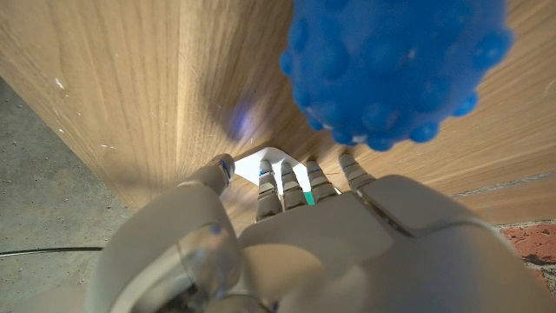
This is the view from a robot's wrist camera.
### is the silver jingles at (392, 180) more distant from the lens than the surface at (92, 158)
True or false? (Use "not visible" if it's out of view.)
not visible

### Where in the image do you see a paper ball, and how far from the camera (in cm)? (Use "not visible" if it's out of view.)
not visible

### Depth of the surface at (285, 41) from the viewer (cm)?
About 9.6cm

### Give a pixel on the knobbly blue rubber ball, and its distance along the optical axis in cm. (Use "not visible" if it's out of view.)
(395, 63), 4.2cm

